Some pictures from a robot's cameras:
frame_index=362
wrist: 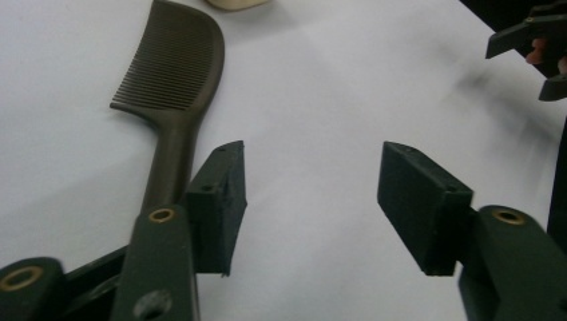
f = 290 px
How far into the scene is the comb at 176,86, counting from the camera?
17.1 cm.

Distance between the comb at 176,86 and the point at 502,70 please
44.9 cm.

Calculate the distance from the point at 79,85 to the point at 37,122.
2.9 cm.

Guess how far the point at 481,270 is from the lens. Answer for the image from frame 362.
6.2 cm.

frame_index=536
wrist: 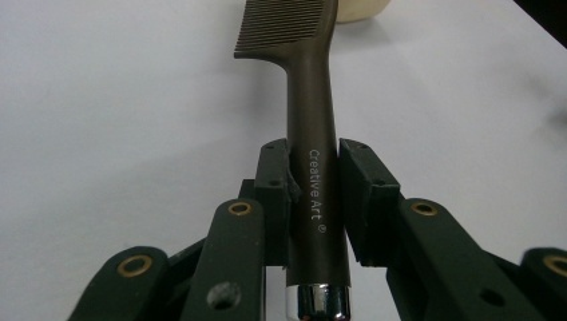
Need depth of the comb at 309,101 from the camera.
10.6 cm.

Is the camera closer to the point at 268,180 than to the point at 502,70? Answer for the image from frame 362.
Yep.

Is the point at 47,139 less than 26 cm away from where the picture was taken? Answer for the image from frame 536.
Yep.

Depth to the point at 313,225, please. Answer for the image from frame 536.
8.5 cm.

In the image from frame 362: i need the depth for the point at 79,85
15.3 cm.

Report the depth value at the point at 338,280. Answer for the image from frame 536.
7.8 cm.

